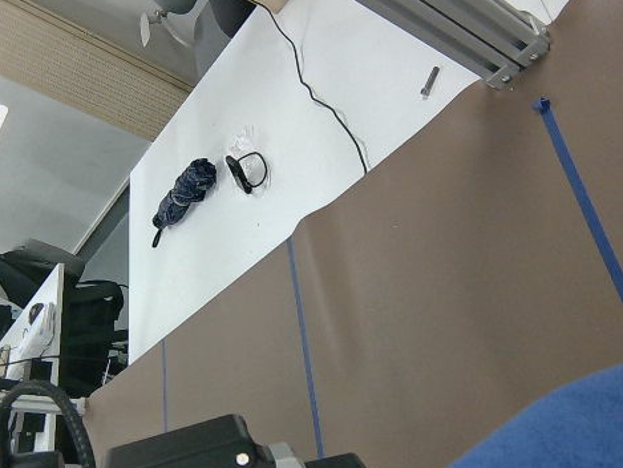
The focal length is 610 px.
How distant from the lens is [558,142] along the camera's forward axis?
58.4 centimetres

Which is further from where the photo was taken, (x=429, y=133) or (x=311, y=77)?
(x=311, y=77)

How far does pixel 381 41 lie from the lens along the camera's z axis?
100.4 cm

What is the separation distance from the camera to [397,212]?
2.395ft

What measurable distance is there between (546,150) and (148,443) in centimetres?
46.8

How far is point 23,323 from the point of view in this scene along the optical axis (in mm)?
2312

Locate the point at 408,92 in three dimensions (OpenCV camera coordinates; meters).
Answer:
(0.143, -0.209, 0.924)

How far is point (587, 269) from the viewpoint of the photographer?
53.3 centimetres

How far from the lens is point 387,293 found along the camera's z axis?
71.3cm

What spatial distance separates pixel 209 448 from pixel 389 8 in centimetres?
41.5

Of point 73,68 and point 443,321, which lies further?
point 73,68

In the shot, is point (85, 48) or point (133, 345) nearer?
point (133, 345)

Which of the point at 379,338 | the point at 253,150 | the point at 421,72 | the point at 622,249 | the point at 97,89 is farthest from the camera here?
the point at 97,89

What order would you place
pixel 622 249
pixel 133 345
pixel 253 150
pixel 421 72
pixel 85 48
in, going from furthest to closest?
pixel 85 48
pixel 133 345
pixel 253 150
pixel 421 72
pixel 622 249

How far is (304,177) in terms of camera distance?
1085 millimetres

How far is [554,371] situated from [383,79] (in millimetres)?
581

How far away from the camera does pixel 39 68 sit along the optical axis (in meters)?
2.683

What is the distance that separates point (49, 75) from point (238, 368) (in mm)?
2264

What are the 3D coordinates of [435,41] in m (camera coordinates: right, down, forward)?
(0.114, -0.177, 0.582)

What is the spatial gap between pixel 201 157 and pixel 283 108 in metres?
0.326

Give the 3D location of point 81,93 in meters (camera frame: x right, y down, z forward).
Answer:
(-1.055, -0.643, 2.808)

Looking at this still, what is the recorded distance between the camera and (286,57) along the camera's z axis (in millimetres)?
1228

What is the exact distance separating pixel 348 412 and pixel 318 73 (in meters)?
0.646
